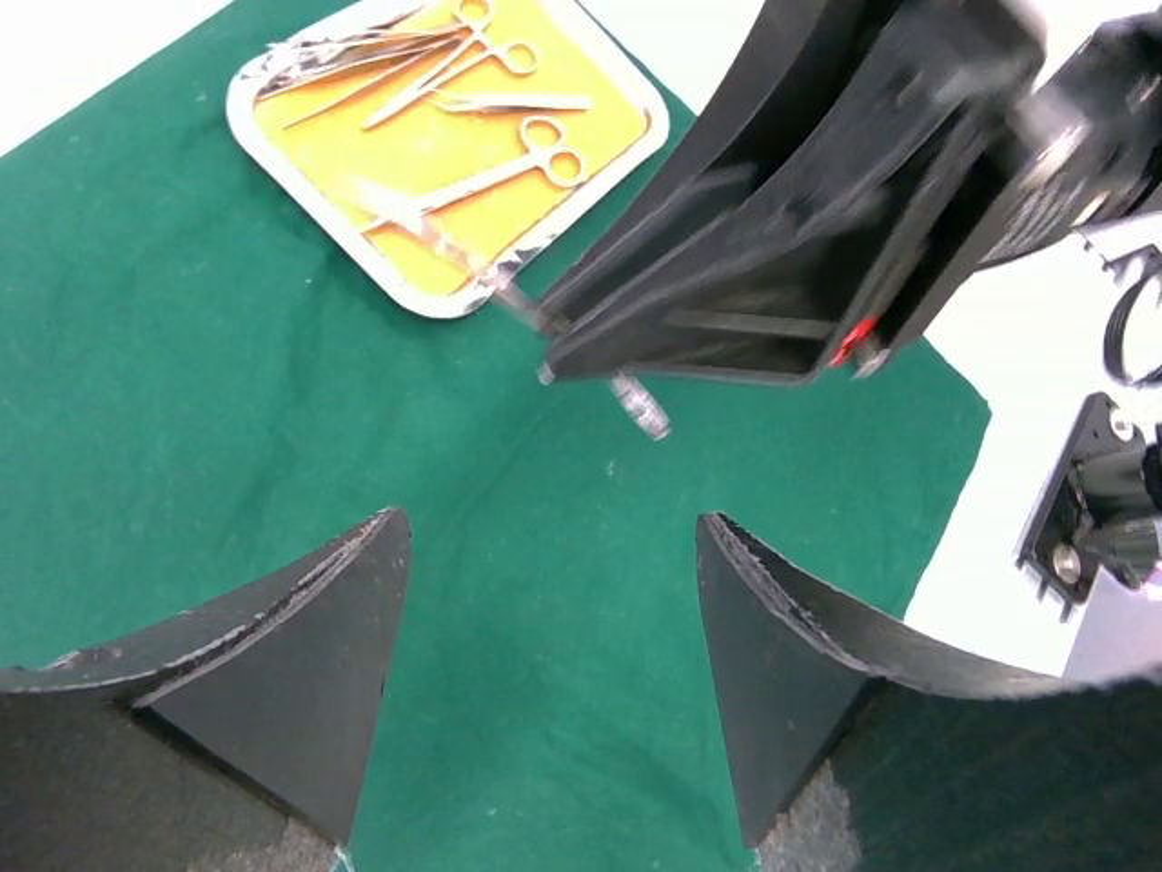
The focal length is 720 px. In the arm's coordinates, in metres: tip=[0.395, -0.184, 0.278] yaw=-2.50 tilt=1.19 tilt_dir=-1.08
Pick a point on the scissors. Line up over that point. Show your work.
Scissors: pixel (518, 55)
Spot straight below the gripper: (398, 599)
Gap right in the image ≈ 0.049 m
Gap up in the image ≈ 0.366 m
Image right, in the arm's axes = (cos(yaw), sin(yaw)) = (cos(-2.50), sin(-2.50)) = (-0.801, -0.598)
Image up, in the arm's axes = (-sin(yaw), cos(yaw)) = (0.598, -0.801)
Move = gap right · image right + gap up · image up = 0.049 · (-0.801, -0.598) + 0.366 · (0.598, -0.801) = (0.180, -0.322) m
Target = tip + move = (0.395, -0.184) + (0.180, -0.322) = (0.575, -0.506) m
Length of the move = √(0.180² + (-0.322)²) = 0.369 m
Already lined up (within 0.02 m)? 0.369 ≥ 0.02, so no
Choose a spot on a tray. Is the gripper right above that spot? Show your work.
Tray: pixel (511, 222)
Spot straight below the gripper: (398, 599)
Gap right in the image ≈ 0.051 m
Gap up in the image ≈ 0.238 m
Image right, in the arm's axes = (cos(yaw), sin(yaw)) = (cos(-2.50), sin(-2.50)) = (-0.801, -0.598)
Image up, in the arm's axes = (-sin(yaw), cos(yaw)) = (0.598, -0.801)
Move = gap right · image right + gap up · image up = 0.051 · (-0.801, -0.598) + 0.238 · (0.598, -0.801) = (0.101, -0.221) m
Target = tip + move = (0.395, -0.184) + (0.101, -0.221) = (0.496, -0.405) m
Length of the move = √(0.101² + (-0.221)²) = 0.243 m
Lined up (within 0.02 m)? 0.243 ≥ 0.02, so no
